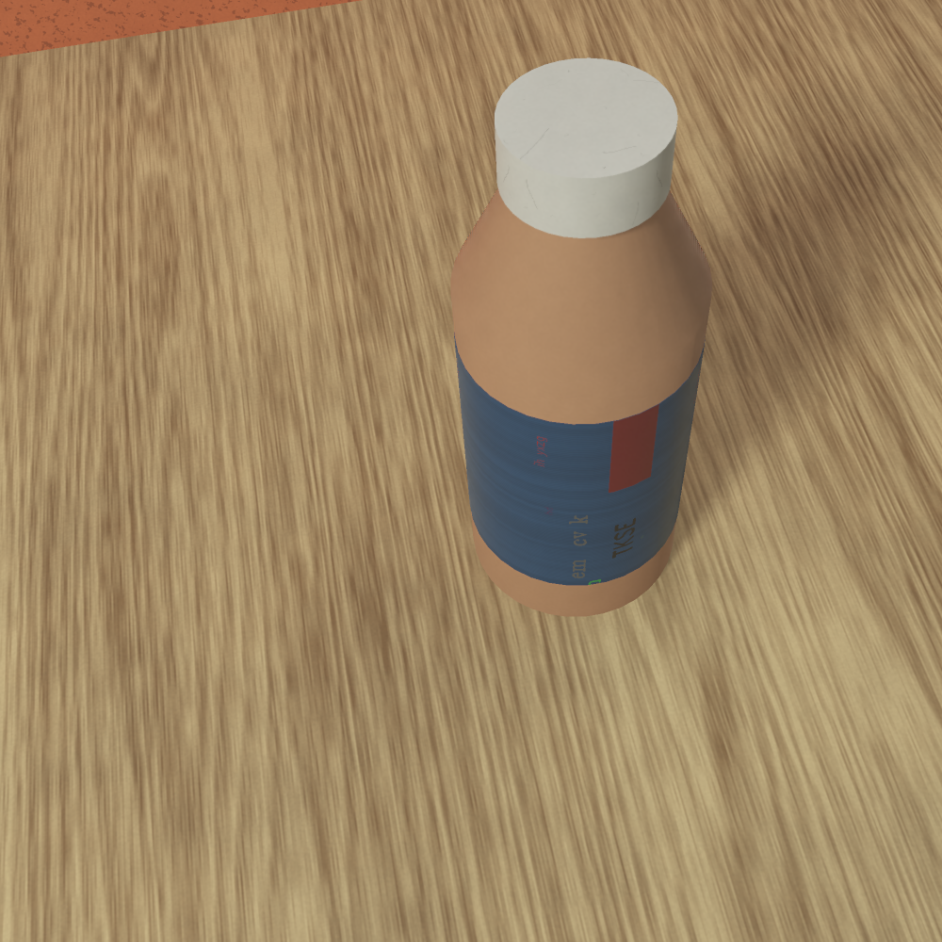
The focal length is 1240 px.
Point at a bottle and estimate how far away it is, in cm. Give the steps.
Location: (579, 340)
Edge pixels: (453, 318), (702, 355)
Apparent size = √((702 − 453)² + (355 − 318)²) = 252 px
True size ≈ 4.8 cm
Depth = focal length × true size / apparent size = 1240 × 4.8 / 252 = 23.6 cm
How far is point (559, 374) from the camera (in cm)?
22.2
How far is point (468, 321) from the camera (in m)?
0.229
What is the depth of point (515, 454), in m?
0.246
